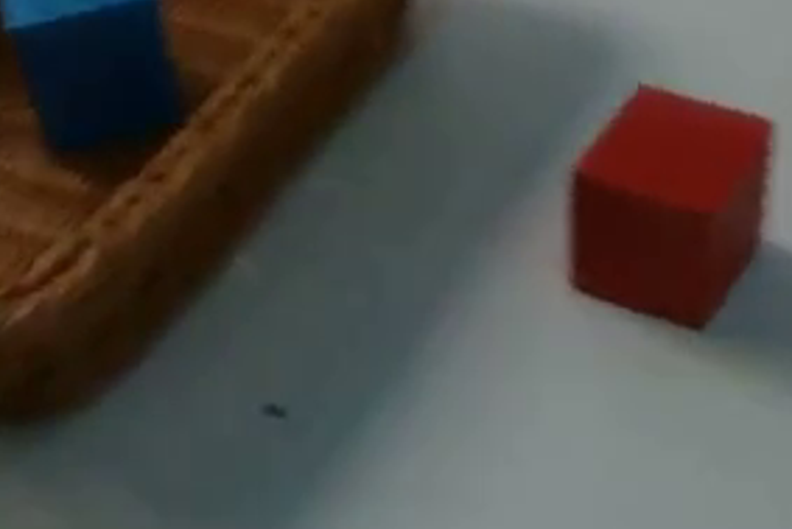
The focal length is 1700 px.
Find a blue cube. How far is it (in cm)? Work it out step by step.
Location: (88, 29)
Opposite edges: (17, 57), (162, 26)
Size in pixels = √((162 - 17)² + (57 - 26)²) = 148 px
Real size ≈ 4.9 cm
Distance = focal length · real size / size in pixels = 1700 · 4.9 / 148 = 56.3 cm
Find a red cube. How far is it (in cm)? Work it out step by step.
Location: (667, 200)
Opposite edges: (637, 311), (696, 98)
Size in pixels = √((696 - 637)² + (311 - 98)²) = 221 px
Real size ≈ 7.0 cm
Distance = focal length · real size / size in pixels = 1700 · 7.0 / 221 = 53.8 cm
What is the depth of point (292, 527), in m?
0.507
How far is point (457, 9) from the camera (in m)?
0.679
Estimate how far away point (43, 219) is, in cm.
59.3
